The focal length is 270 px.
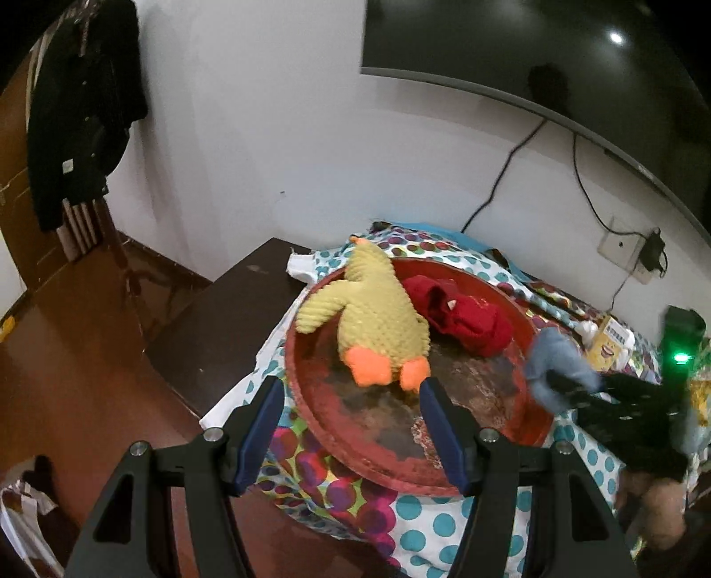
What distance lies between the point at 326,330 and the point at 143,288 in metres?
1.360

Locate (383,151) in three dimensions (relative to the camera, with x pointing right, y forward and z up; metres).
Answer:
(0.066, 0.486, 0.314)

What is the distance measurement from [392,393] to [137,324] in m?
1.401

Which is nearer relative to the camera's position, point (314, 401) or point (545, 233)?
point (314, 401)

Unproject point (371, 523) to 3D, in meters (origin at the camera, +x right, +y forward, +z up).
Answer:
(0.018, 0.185, -0.192)

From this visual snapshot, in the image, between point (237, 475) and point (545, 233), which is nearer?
point (237, 475)

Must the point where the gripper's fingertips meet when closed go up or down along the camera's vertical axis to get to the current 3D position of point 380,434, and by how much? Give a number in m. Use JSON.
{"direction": "down", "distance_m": 0.092}

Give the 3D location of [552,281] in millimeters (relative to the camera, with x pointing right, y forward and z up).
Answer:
(431, 466, 55)

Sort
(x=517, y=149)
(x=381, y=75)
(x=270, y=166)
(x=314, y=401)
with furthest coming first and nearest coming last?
1. (x=270, y=166)
2. (x=517, y=149)
3. (x=381, y=75)
4. (x=314, y=401)

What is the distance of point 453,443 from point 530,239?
20.77 inches

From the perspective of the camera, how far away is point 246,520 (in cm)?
65.1

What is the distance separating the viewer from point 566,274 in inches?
17.34

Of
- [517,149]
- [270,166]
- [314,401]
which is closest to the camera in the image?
[314,401]

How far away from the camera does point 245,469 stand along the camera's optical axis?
0.215 ft

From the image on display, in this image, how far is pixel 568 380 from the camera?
0.182 metres

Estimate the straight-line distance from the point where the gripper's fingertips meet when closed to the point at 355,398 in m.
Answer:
0.159

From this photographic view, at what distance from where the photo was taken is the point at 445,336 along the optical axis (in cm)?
34.8

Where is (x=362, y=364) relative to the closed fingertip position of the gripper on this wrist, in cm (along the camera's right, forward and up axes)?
(1.0, 10.4, -1.6)

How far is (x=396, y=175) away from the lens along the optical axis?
509 millimetres

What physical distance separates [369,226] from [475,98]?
0.376 m

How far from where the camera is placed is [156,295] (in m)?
1.149

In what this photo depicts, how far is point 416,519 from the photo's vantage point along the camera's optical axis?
186 millimetres

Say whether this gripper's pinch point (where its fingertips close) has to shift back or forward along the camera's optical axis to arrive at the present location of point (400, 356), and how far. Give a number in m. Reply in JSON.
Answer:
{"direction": "forward", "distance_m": 0.123}

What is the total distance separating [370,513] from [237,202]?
85.4 centimetres

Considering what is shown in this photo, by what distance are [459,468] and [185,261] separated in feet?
4.697

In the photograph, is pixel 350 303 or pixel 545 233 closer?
pixel 350 303

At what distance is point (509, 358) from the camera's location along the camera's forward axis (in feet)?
1.072
